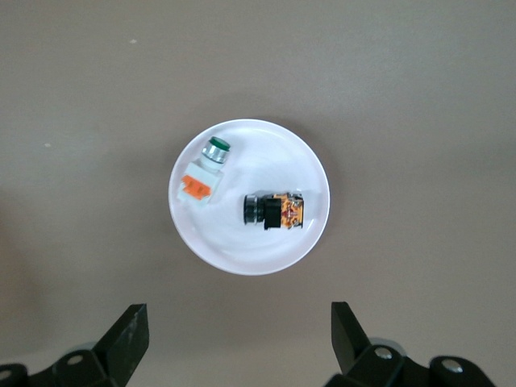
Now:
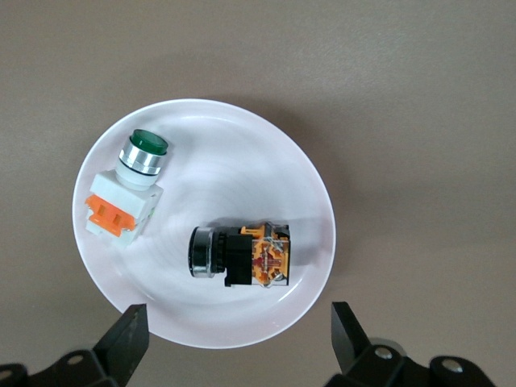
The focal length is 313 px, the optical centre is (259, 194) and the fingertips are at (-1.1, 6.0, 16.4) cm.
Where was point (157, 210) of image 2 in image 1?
[220, 186]
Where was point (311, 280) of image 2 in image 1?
[315, 227]
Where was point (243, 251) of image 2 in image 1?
[276, 207]
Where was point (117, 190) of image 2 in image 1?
[201, 172]
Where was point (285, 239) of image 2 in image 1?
[300, 200]
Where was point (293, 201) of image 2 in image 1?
[303, 179]
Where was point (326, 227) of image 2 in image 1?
[324, 194]
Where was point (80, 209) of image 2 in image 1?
[174, 185]
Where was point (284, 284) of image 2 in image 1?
[299, 227]
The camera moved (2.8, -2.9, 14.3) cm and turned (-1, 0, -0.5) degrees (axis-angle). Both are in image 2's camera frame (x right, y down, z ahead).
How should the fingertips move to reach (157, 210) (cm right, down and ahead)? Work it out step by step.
In image 1: (220, 186)
Lens distortion: small
Corrected for the turn = (220, 186) rotated by (1, 0, 0.5) degrees = (220, 180)
Disparity in x = 220 − 157 = 63 px
Pixels from centre = 220 − 259 = -39 px
Depth = (focal length × move right − pixels from centre × move ahead) / disparity = (313 × 2.8 − (-39) × 14.3) / 63 = (876.4 − (-557.7)) / 63 = 1434.1 / 63 = 22.8 cm
Right of the camera = (x − centre x) × depth / focal length = (157 − 259) × 22.8 / 313 = -7.4 cm
Down from the camera = (y − centre y) × depth / focal length = (210 − 194) × 22.8 / 313 = 1.2 cm
From the fingertips = (right, down, depth) − fingertips = (-7.4, 1.2, 22.8) − (-1.1, 6.0, 16.4) = (-6.3, -4.8, 6.4) cm
Is that point where the fingertips would close? no
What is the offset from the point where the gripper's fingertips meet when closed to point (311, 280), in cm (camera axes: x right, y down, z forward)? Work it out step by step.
In image 1: (315, 227)
Lens distortion: small
Corrected for the turn = (315, 227) rotated by (1, 0, 0.5) degrees = (315, 222)
Disparity in y = 222 − 280 = -58 px
Pixels from centre = 222 − 194 = 28 px
Depth = (focal length × move down − pixels from centre × move ahead) / disparity = (313 × (-2.9) − 28 × 14.3) / (-58) = (-907.7 − 400.4) / (-58) = -1308.1 / (-58) = 22.6 cm
Right of the camera = (x − centre x) × depth / focal length = (311 − 259) × 22.6 / 313 = 3.8 cm
Down from the camera = (y − centre y) × depth / focal length = (280 − 194) × 22.6 / 313 = 6.2 cm
From the fingertips = (right, down, depth) − fingertips = (3.8, 6.2, 22.6) − (-1.1, 6.0, 16.4) = (4.9, 0.2, 6.2) cm
Is that point where the fingertips would close? no
